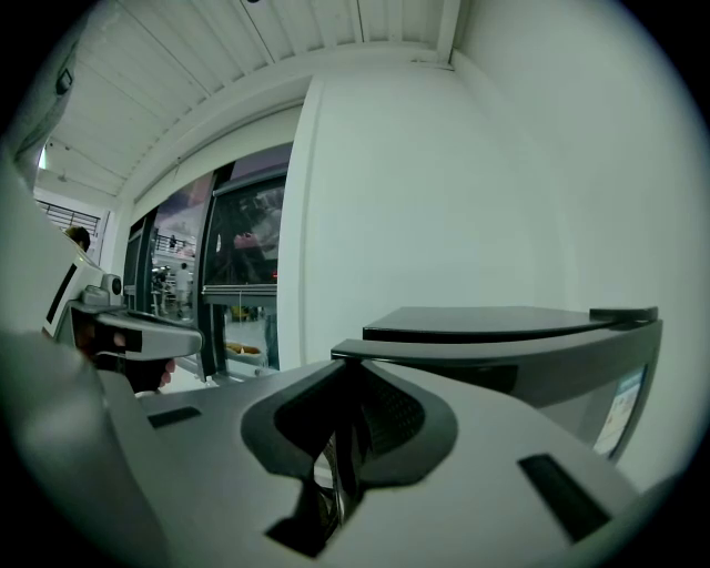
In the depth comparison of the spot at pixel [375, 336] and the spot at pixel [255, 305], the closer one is the spot at pixel [375, 336].
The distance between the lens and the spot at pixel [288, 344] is 22 inches.
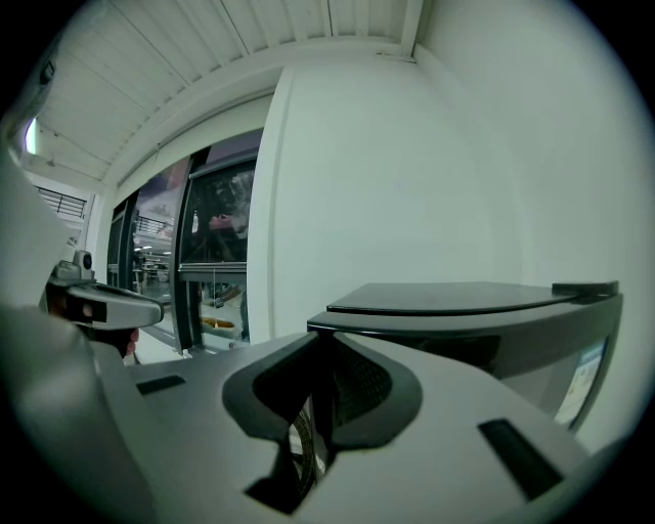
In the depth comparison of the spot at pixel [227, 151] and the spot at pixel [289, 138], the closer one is the spot at pixel [289, 138].
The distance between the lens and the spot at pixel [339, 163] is 22 inches.
